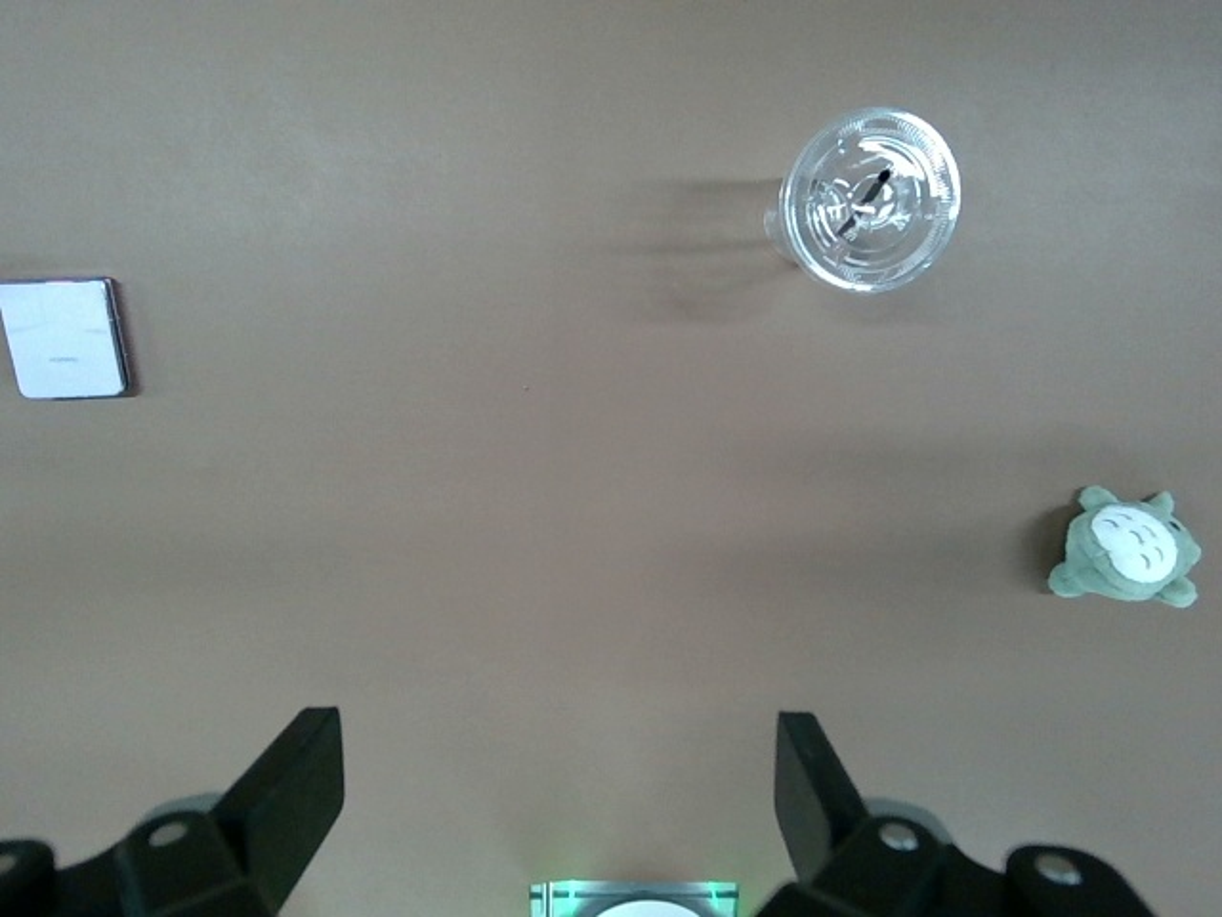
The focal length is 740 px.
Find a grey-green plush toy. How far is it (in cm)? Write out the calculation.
Position in the image: (1131, 553)
Edges: (1121, 598), (1130, 503)
Apparent size = √((1130 − 1121)² + (598 − 503)²) = 95 px
True size ≈ 7.4 cm
Depth = focal length × true size ÷ apparent size = 740 × 7.4 ÷ 95 = 57.6 cm
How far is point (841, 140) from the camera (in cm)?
40.3
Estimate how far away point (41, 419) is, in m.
0.569
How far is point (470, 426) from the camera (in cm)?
58.0
